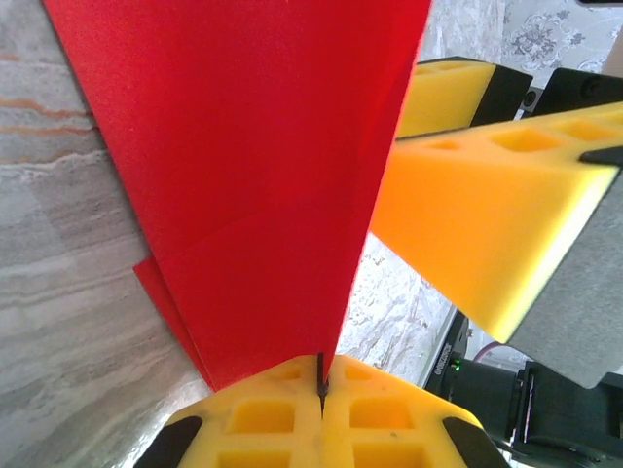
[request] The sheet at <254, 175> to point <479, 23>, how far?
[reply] 34.1 cm.
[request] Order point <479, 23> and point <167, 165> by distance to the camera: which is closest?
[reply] Point <167, 165>.
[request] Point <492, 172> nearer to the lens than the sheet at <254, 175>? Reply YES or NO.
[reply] YES.
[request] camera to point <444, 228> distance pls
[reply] 7.0 cm.
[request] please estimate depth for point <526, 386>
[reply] 32.9 cm.
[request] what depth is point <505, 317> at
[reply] 6.9 cm.
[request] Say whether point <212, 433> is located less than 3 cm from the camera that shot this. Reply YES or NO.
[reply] NO.
